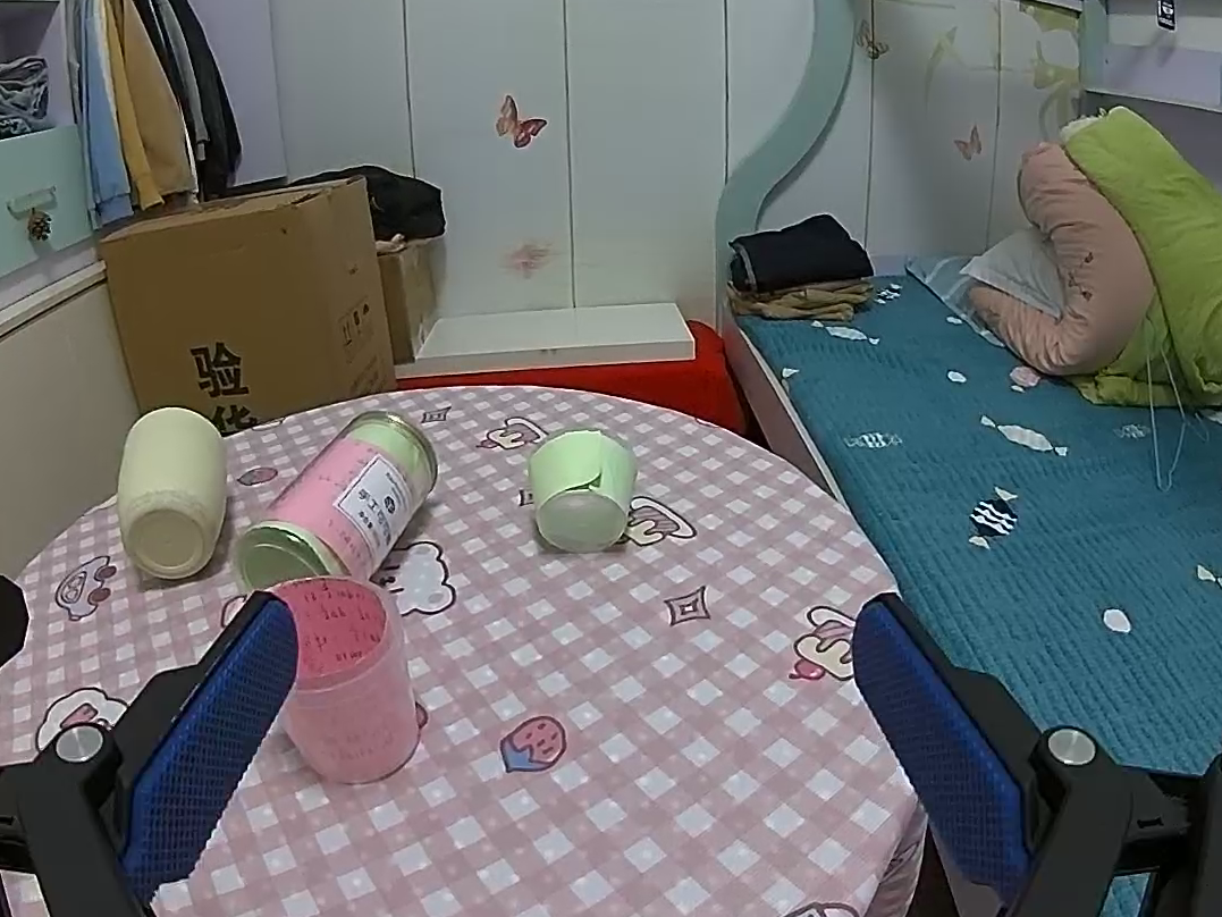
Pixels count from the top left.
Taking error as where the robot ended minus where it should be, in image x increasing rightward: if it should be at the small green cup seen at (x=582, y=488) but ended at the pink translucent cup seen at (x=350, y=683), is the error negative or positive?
Negative.
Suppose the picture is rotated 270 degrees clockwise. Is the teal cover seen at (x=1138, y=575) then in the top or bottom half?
Top.
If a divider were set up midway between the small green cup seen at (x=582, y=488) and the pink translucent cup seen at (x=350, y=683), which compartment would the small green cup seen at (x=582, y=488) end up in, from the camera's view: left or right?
Right.
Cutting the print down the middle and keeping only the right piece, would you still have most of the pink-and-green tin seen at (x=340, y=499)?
No.
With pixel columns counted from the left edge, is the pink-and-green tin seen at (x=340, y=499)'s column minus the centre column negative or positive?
Negative.
